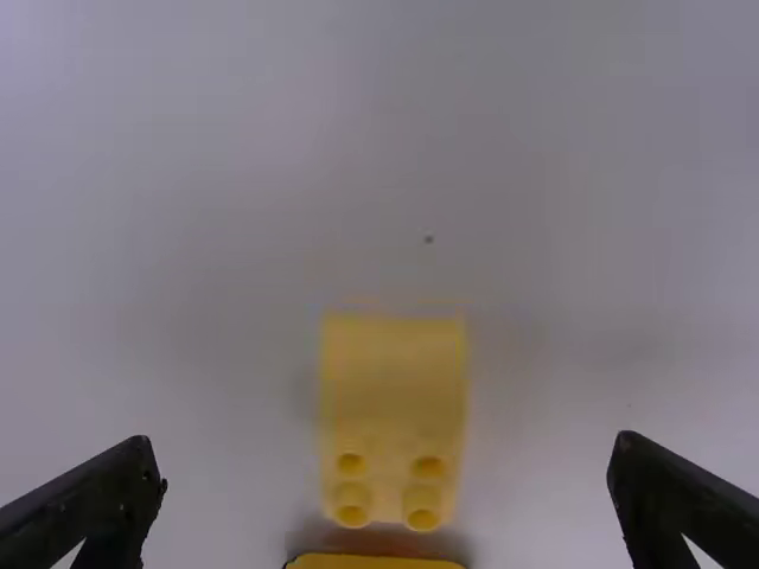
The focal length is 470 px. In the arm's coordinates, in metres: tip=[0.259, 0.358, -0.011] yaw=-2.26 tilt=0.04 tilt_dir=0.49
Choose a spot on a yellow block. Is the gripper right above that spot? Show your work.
Yellow block: at (394, 372)
Spot straight below the gripper: (384, 449)
Offset right in the image ~ 0.002 m
Offset up in the image ~ 0.016 m
Image right, in the arm's axes = (cos(yaw), sin(yaw)) = (cos(-2.26), sin(-2.26)) = (-0.636, -0.772)
Image up, in the arm's axes = (-sin(yaw), cos(yaw)) = (0.772, -0.636)
Move = offset right * image right + offset up * image up = 0.002 * (-0.636, -0.772) + 0.016 * (0.772, -0.636) = (0.011, -0.012) m
Target = tip + move = (0.259, 0.358) + (0.011, -0.012) = (0.270, 0.346) m
Distance to move = sqrt(0.011**2 + (-0.012)**2) = 0.016 m
Lined up (within 0.02 m)? 0.016 < 0.02, so yes
